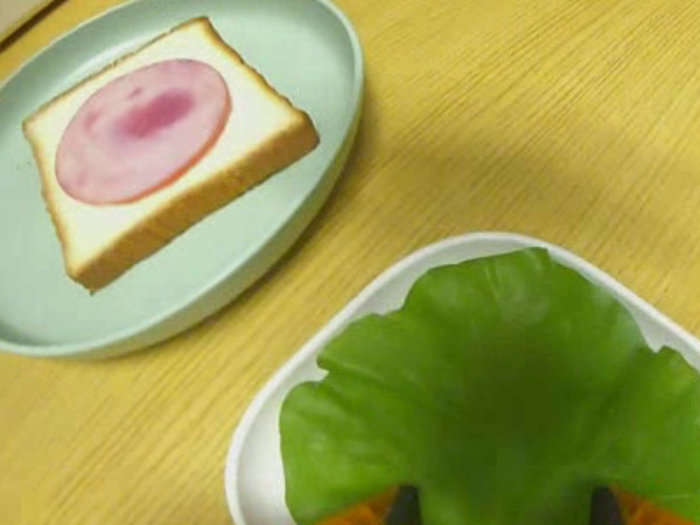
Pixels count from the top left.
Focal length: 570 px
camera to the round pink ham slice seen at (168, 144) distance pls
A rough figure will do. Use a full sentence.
The z-distance from the camera to the round pink ham slice seen at (168, 144) is 0.21 m.
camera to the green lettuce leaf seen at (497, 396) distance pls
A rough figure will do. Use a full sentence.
The z-distance from the camera to the green lettuce leaf seen at (497, 396) is 0.15 m.
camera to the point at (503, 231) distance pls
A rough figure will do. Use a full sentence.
The z-distance from the camera to the point at (503, 231) is 0.20 m.
